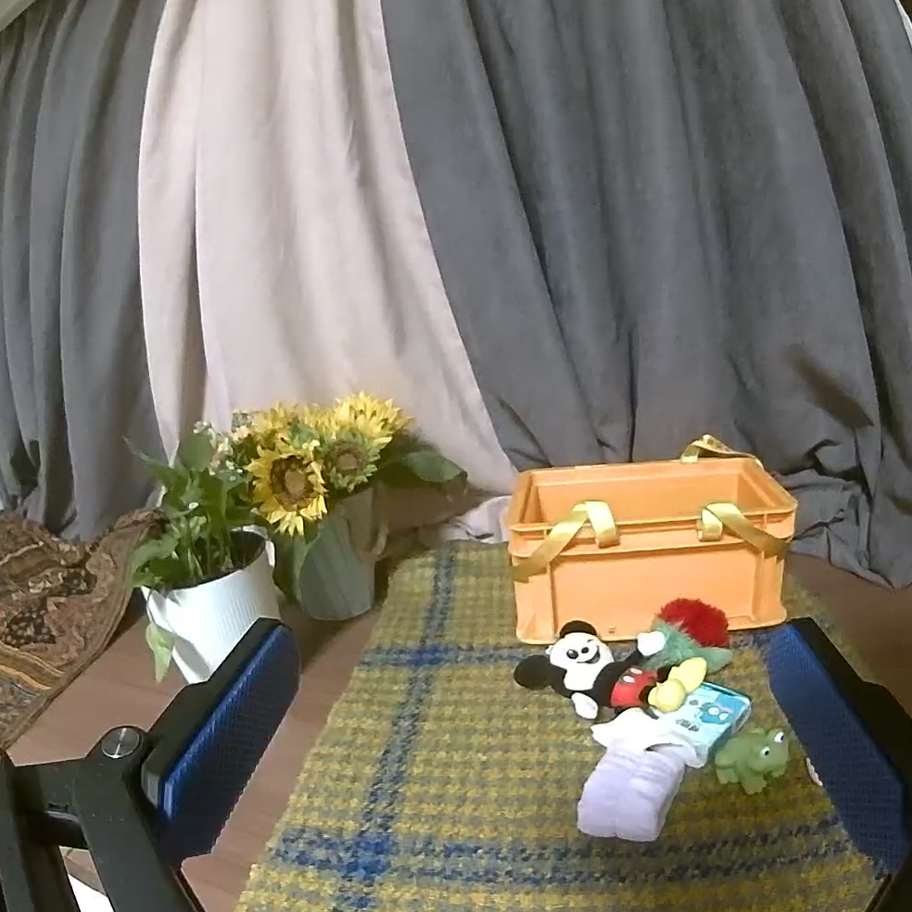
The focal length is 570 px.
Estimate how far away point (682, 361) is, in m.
0.677
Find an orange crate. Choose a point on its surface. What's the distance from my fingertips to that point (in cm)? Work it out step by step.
Where the fingertips would meet: pixel (532, 607), depth: about 13.1 cm
Orange crate: pixel (661, 555), depth: about 54.3 cm
Ahead = object depth - fingertip depth = 54.3 - 13.1 = 41.2 cm
Right of the fingertips: about 12.5 cm
Down from the fingertips: about 5.9 cm
Total distance = sqrt(ahead^2 + right^2 + down^2) = sqrt(41.2^2 + 12.5^2 + 5.9^2) = 43.5 cm
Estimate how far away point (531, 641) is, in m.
0.571
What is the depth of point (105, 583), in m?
0.662
